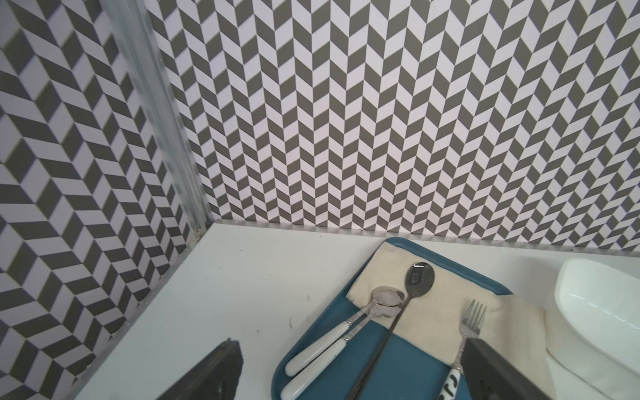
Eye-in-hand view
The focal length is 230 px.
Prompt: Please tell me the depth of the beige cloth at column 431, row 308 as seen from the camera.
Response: 303 millimetres

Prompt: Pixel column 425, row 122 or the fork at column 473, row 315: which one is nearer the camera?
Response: the fork at column 473, row 315

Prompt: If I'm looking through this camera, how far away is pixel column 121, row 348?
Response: 302 millimetres

